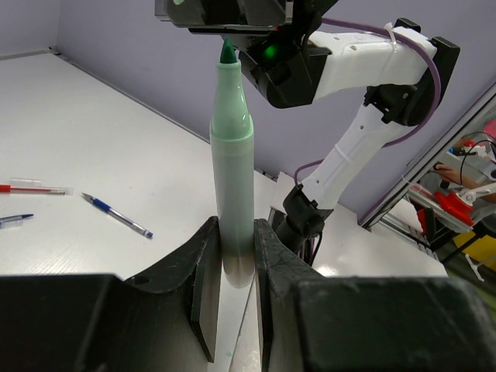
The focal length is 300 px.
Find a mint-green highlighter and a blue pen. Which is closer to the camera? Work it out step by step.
Mint-green highlighter: pixel (231, 124), depth ≈ 9.4 cm
Blue pen: pixel (104, 207), depth ≈ 50.7 cm
Depths: 9.4 < 50.7
Closer to the camera: mint-green highlighter
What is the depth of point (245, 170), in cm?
10.5
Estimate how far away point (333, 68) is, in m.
0.32
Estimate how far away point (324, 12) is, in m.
0.27
